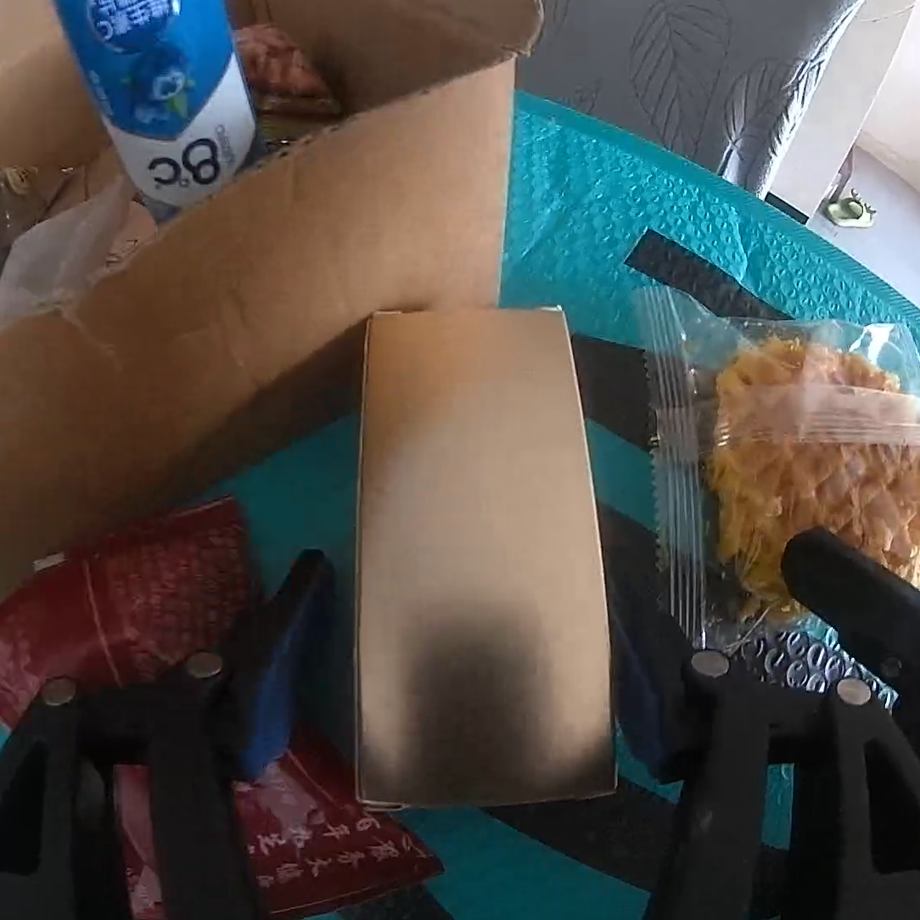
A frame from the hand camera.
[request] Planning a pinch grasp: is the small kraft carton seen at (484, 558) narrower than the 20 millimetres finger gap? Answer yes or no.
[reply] no
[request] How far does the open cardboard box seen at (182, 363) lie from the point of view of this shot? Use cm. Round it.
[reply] Somewhere near 9 centimetres.
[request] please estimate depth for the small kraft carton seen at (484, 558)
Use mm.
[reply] Close to 93 millimetres.
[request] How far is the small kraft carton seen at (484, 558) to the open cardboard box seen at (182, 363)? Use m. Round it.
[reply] Looks like 0.07 metres.
